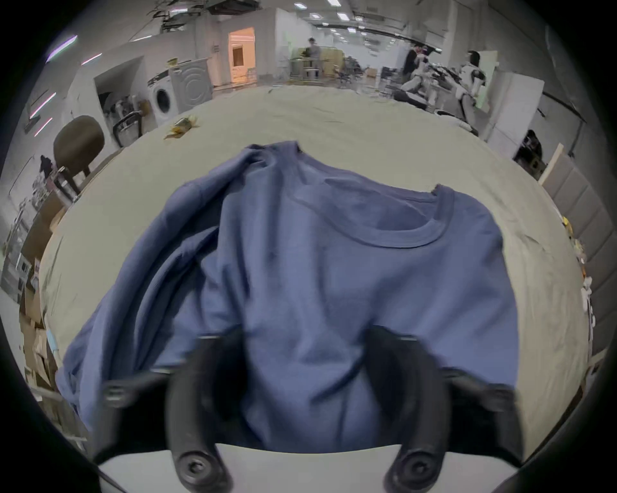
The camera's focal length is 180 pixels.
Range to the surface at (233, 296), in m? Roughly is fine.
The surface at (233, 296) sits about 0.13 m away.

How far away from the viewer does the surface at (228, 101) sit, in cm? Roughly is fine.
I'd say 45 cm.

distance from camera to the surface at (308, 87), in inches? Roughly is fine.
Looks like 23 in.

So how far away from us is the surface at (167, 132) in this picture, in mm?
Looks like 290 mm.

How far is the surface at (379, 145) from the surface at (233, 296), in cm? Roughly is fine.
About 27 cm, straight-line.

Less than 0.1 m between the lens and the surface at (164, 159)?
No.

